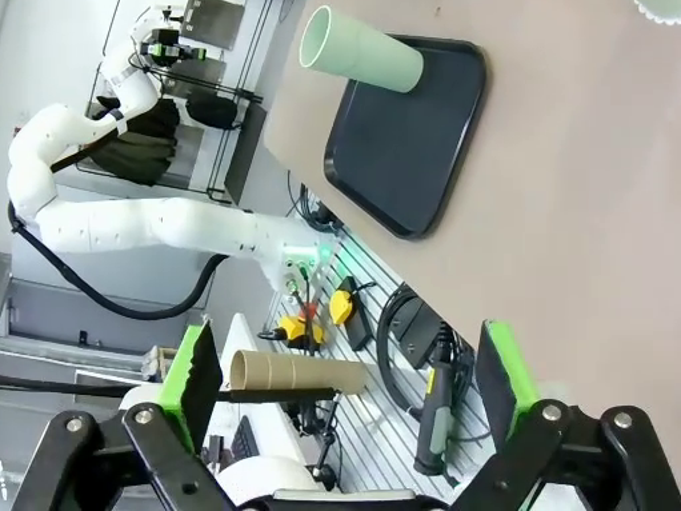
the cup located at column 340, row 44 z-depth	58.0 centimeters
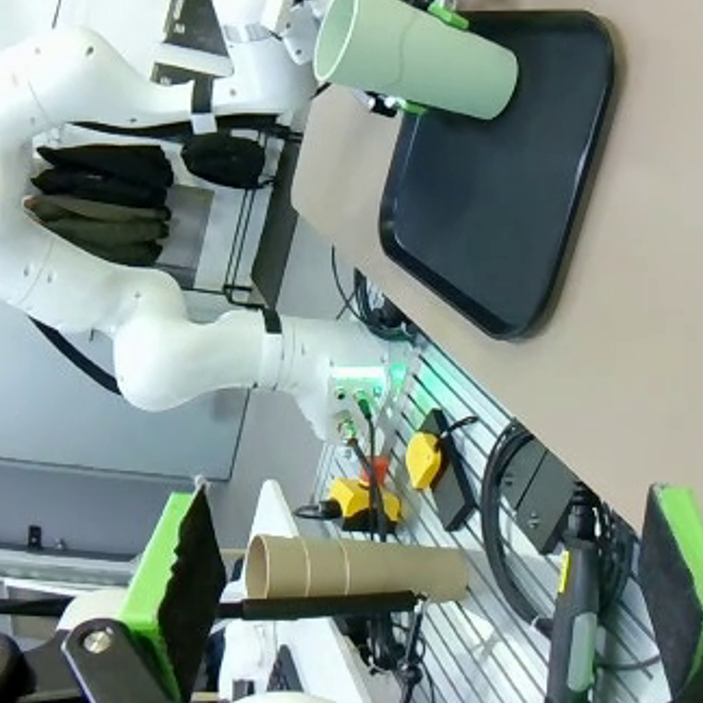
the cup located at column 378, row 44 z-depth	59.1 centimeters
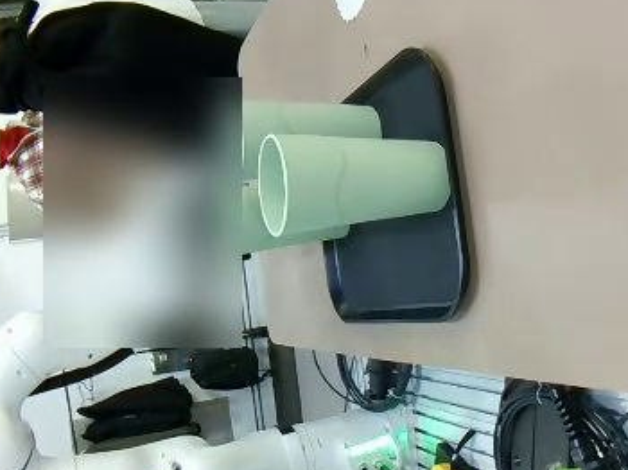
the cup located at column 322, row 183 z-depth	51.4 centimeters
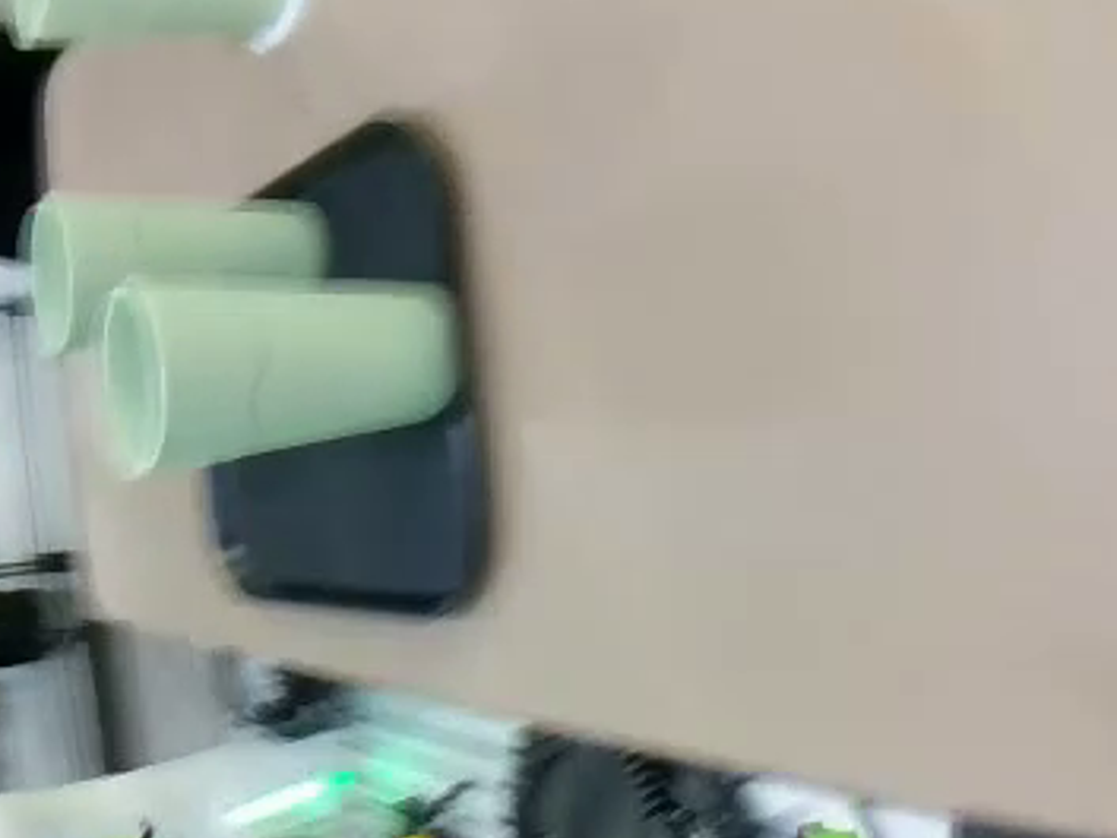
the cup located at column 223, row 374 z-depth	48.3 centimeters
